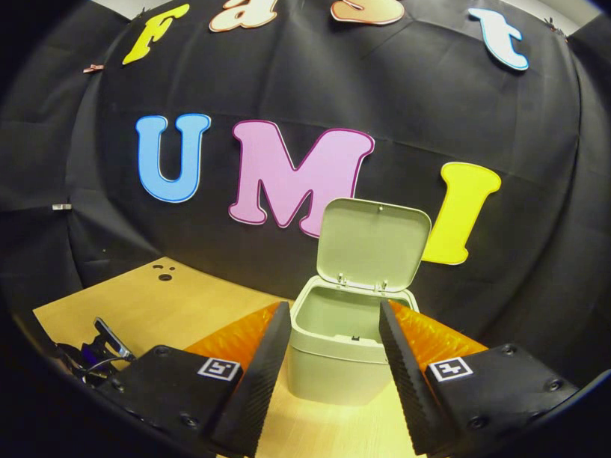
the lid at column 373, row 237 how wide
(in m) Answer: 0.187 metres
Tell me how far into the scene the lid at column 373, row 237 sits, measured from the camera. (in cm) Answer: 40.6 centimetres
